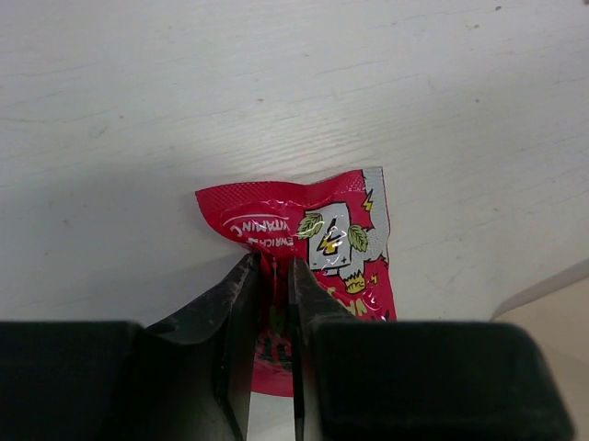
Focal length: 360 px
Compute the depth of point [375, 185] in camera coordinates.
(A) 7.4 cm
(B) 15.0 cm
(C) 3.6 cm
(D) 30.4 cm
(B) 15.0 cm
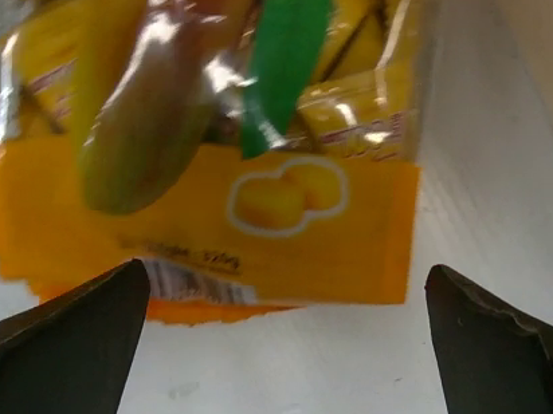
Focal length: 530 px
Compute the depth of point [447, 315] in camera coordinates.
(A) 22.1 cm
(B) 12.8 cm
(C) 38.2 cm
(B) 12.8 cm
